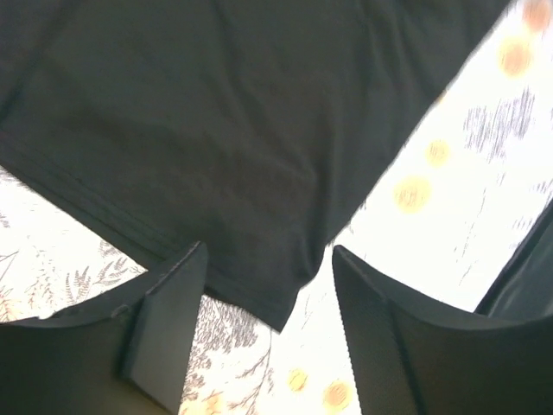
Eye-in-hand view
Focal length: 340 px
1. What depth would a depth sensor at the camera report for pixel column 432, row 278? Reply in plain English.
Pixel column 432, row 278 has a depth from the camera of 28.6 centimeters.
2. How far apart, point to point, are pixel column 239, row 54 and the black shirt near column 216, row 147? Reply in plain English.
Taking depth into account, pixel column 239, row 54 and the black shirt near column 216, row 147 are 6.8 centimeters apart.
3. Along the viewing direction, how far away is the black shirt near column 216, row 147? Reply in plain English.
The range from the camera to the black shirt near column 216, row 147 is 24.5 centimeters.
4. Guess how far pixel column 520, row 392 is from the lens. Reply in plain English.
Measured from the camera, pixel column 520, row 392 is 4.1 centimeters away.
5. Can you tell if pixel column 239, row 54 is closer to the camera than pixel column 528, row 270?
yes
